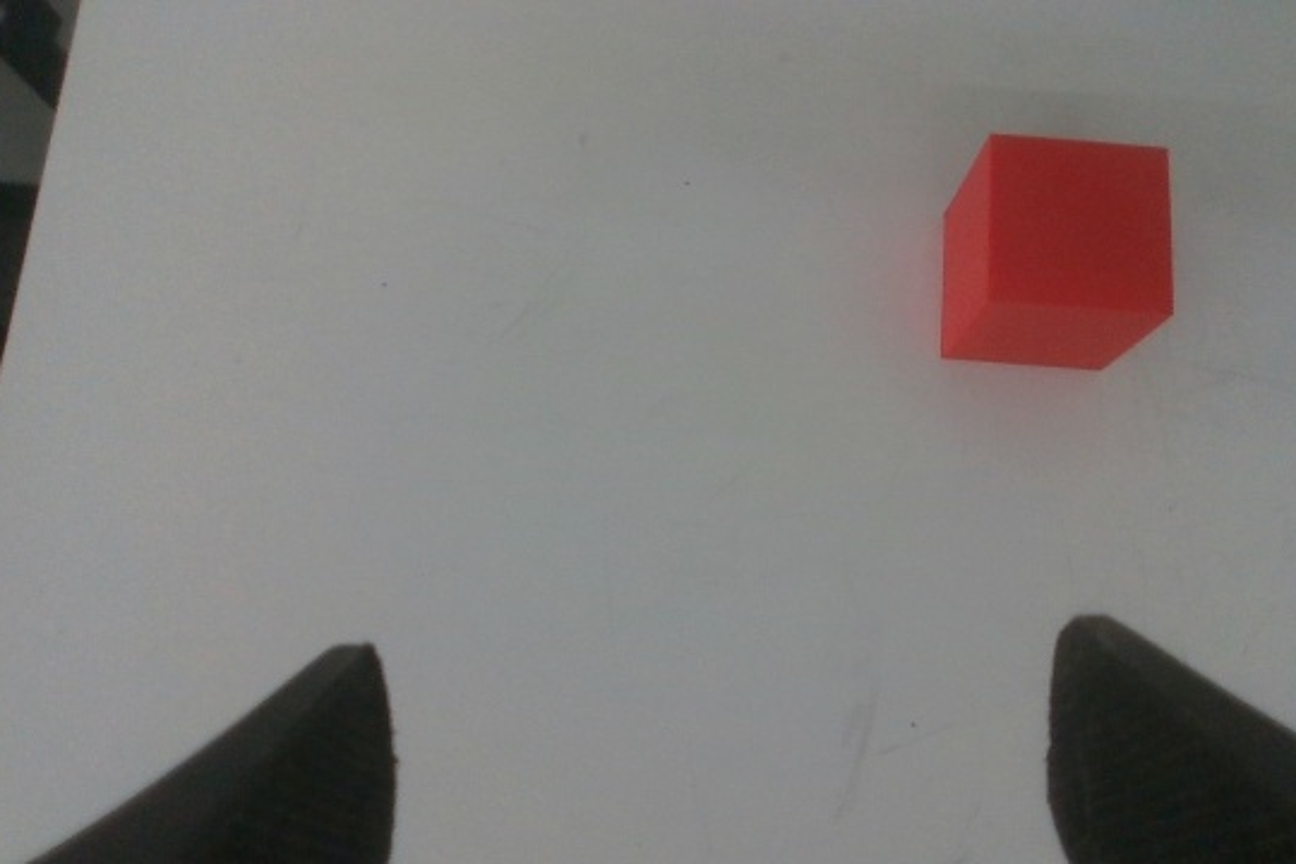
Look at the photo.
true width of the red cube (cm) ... 6.6
